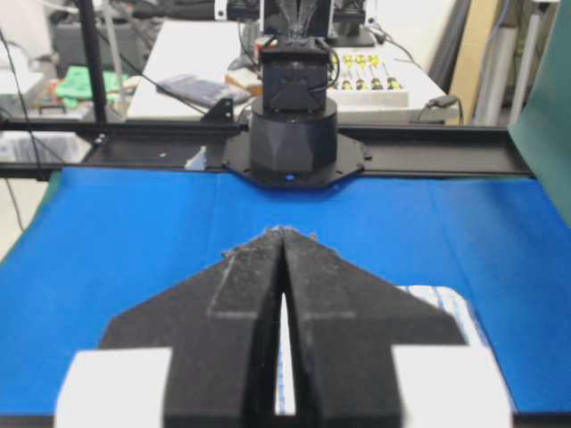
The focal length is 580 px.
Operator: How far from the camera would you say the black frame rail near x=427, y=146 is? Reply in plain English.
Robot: The black frame rail near x=427, y=146 lies at roughly 92.5 centimetres from the camera.
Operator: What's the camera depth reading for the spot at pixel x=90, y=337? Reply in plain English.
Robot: From the lens, the spot at pixel x=90, y=337 is about 52.5 centimetres away.
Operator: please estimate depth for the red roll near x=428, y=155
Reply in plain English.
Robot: This image doesn't seem to have a red roll in it.
